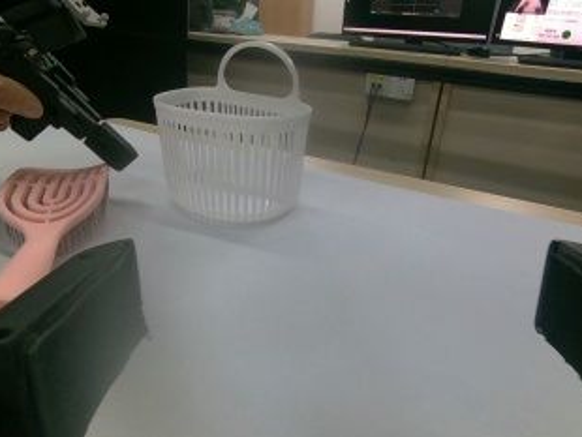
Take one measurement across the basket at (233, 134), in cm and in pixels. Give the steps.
Actual size ≈ 12.5 cm
Edge pixels: (163, 146), (309, 123)
Size in the image = sqrt((309 - 163)^2 + (146 - 123)^2) = 148 px
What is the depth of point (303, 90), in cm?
157.1
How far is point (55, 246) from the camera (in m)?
0.263
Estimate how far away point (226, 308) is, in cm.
25.5
